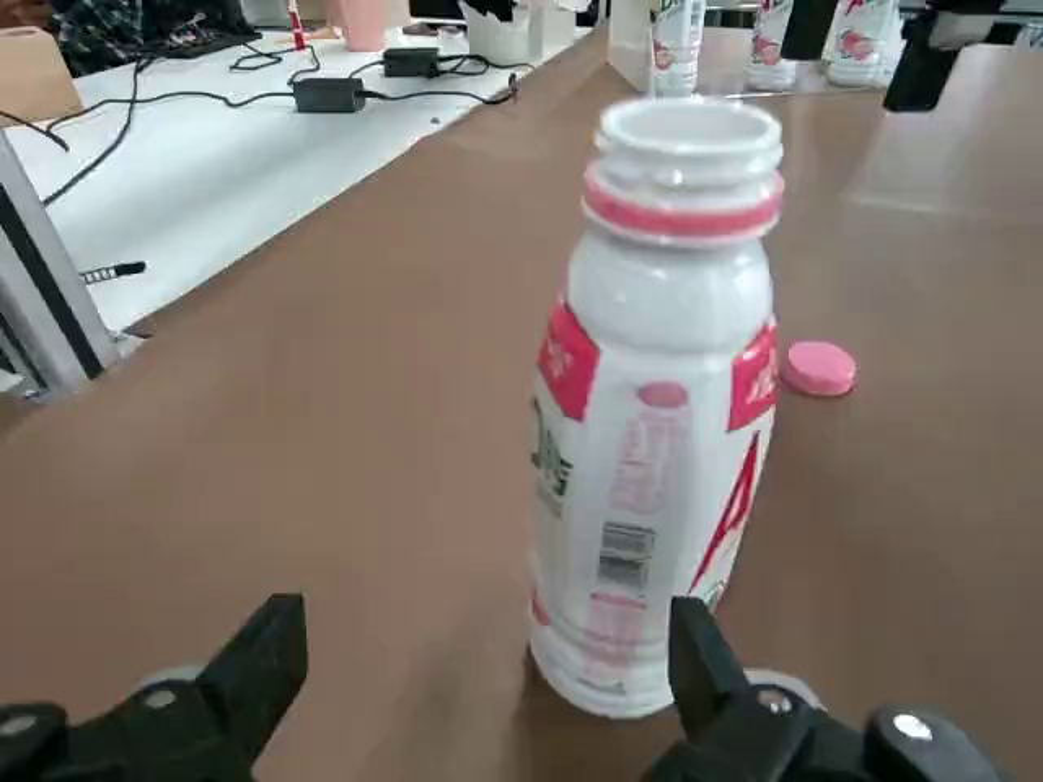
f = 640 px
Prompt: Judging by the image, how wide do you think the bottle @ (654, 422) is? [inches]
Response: 2.4

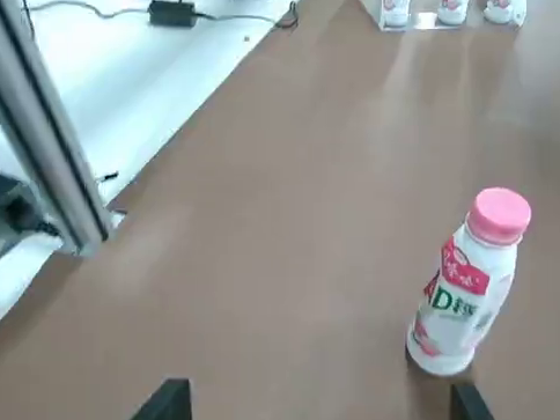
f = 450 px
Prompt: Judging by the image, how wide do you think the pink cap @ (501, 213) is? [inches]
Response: 1.5

